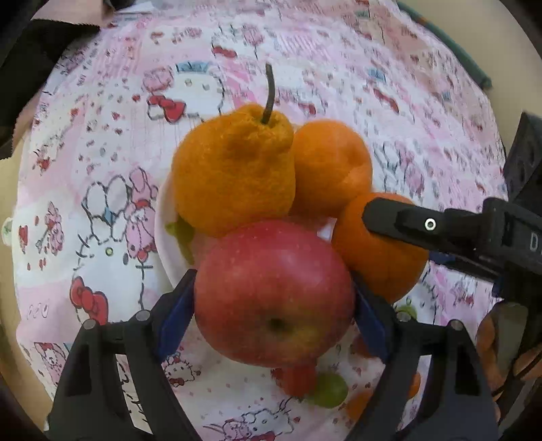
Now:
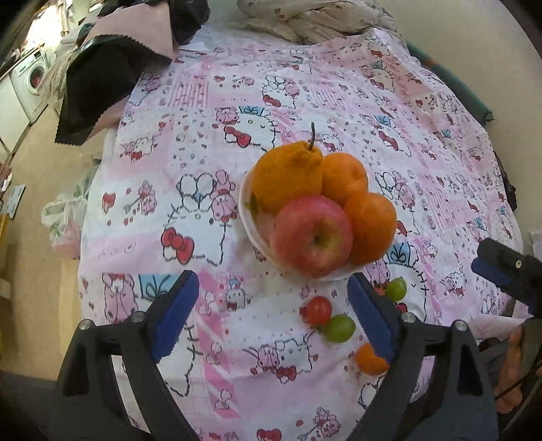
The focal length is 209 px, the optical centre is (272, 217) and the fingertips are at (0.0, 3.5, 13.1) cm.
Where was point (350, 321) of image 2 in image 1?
[341, 383]
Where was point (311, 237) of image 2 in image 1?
[263, 322]
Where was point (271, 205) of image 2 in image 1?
[204, 230]
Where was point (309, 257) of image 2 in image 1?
[264, 351]
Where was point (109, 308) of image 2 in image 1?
[54, 378]
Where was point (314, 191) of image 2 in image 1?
[279, 203]
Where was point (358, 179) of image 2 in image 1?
[358, 166]
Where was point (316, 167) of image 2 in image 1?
[282, 153]
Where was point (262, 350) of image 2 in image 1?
[228, 425]
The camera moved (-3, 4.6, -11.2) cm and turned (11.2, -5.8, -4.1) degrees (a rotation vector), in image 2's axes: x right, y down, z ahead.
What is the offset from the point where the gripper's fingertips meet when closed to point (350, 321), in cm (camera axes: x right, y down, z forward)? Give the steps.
Match in image 1: (341, 383)
Lens distortion: too large to triangulate
Depth by eye ≈ 19.7 cm
Right of the camera ≈ 8.5 cm
Down from the camera ≈ 11.3 cm
From the fingertips = (right, down, depth) − fingertips = (8.5, 11.3, 19.7) − (0.0, 3.5, 13.1) = (8.5, 7.8, 6.6) cm
If I closed now, would that point be between the fingertips? no
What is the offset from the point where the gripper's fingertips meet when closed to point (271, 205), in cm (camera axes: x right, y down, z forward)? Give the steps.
Match in image 1: (204, 230)
Lens distortion: small
With the camera's turn undone = (204, 230) rotated by (-11.2, 5.8, 4.1) degrees = (223, 267)
Disparity in y = 267 − 205 = 62 px
Pixels from centre = 267 − 217 = 50 px
Depth = (focal length × move down − pixels from centre × move ahead) / disparity = (209 × 4.6 − 50 × (-11.2)) / 62 = (961.4 − (-560)) / 62 = 1521.4 / 62 = 24.5 cm
Right of the camera = (x − centre x) × depth / focal length = (271 − 272) × 24.5 / 209 = -0.1 cm
Down from the camera = (y − centre y) × depth / focal length = (205 − 217) × 24.5 / 209 = -1.4 cm
From the fingertips = (right, down, depth) − fingertips = (-0.1, -1.4, 24.5) − (0.0, 3.5, 13.1) = (-0.1, -4.9, 11.4) cm
If I closed now, would that point be between the fingertips? no
